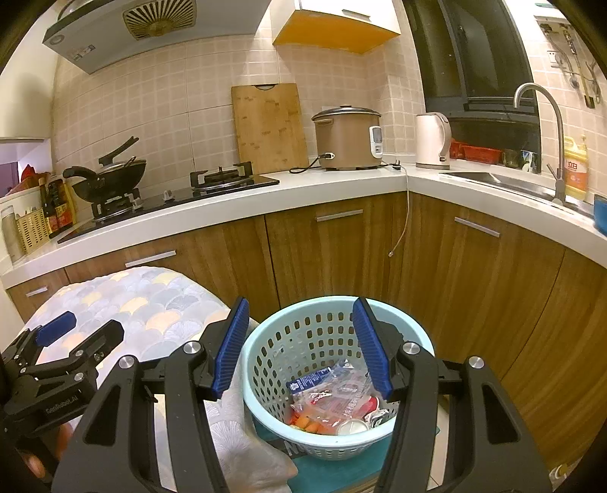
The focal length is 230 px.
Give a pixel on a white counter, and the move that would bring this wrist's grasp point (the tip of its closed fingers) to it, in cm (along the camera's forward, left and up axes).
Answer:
(303, 186), offset (41.7, -0.1, 18.3)

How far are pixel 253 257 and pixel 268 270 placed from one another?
0.06 m

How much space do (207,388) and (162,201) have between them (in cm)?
65.5

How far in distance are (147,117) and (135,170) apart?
0.40 meters

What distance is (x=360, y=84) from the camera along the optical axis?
1.05 m

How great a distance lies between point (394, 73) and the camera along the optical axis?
899 millimetres

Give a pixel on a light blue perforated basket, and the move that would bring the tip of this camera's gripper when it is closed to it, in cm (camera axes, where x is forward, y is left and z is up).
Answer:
[265,356], offset (21.3, 6.0, -13.8)

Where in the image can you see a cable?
[408, 208]

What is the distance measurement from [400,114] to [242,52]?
2.793 ft

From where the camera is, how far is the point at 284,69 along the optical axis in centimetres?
90.1

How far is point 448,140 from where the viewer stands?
2.329 ft

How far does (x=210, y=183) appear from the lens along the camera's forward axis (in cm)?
72.0

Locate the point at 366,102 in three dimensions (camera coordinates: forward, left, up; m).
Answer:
(1.095, -0.357, 0.810)

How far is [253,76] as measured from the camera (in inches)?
34.22

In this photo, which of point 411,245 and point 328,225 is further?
point 411,245

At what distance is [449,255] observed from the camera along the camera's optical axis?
1.862 ft

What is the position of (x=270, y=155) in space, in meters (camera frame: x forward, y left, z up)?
(0.985, 0.145, 0.409)

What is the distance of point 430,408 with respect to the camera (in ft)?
0.15

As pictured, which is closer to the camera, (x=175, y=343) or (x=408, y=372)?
(x=408, y=372)
